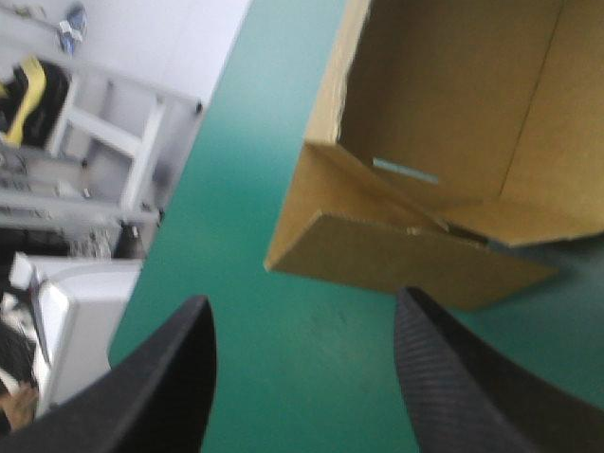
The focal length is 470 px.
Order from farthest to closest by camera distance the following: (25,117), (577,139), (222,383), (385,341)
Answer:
(25,117), (222,383), (385,341), (577,139)

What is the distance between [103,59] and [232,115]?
9.796ft

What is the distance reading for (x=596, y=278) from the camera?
34.9 centimetres

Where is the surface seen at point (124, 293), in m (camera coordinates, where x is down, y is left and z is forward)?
(0.249, 0.662, 1.771)

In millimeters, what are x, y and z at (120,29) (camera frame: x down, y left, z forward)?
(-1309, 1201, 3068)

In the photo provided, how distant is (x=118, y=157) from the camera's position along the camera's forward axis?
117.18 inches

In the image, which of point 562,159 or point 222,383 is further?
point 222,383

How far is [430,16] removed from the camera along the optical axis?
0.35 m

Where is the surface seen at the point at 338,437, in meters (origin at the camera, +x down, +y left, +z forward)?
(0.209, -0.036, 0.481)

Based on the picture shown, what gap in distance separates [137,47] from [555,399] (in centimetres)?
320.8

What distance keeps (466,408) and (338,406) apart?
436mm

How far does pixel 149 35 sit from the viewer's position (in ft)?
9.12

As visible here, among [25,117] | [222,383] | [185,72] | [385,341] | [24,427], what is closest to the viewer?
[24,427]

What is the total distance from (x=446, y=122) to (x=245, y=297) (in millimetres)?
339

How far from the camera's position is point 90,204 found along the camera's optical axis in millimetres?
2265

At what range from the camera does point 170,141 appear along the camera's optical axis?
2.49 meters

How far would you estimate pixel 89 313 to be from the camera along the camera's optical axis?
1.62 meters

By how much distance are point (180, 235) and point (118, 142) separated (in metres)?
2.32

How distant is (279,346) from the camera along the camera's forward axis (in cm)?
54.8

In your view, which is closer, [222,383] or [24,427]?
[24,427]

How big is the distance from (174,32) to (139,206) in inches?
39.31

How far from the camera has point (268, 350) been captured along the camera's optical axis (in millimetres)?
558

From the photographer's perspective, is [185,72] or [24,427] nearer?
[24,427]
